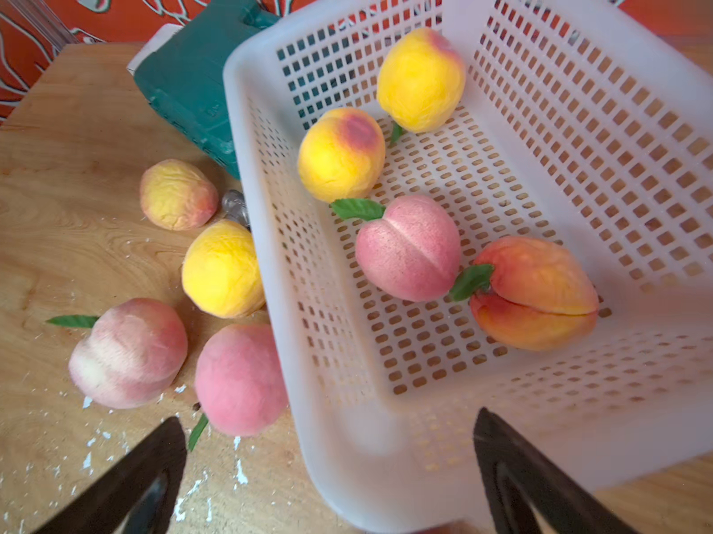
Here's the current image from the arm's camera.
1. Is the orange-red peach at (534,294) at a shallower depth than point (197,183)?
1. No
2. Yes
2
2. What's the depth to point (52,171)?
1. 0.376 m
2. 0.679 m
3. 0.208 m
1
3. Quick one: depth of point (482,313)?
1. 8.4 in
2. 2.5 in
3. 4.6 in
1
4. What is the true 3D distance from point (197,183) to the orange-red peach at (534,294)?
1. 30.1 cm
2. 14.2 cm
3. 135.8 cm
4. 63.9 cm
1
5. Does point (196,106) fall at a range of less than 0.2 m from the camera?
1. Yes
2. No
2
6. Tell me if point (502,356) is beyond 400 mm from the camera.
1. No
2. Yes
1
